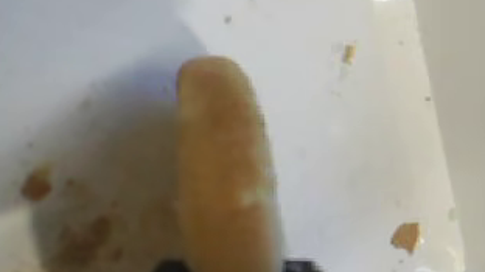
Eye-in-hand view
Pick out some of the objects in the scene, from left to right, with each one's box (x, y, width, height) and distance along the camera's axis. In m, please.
- brown crumb: [20, 163, 33, 39]; 0.156 m
- brown crumb: [390, 222, 31, 33]; 0.233 m

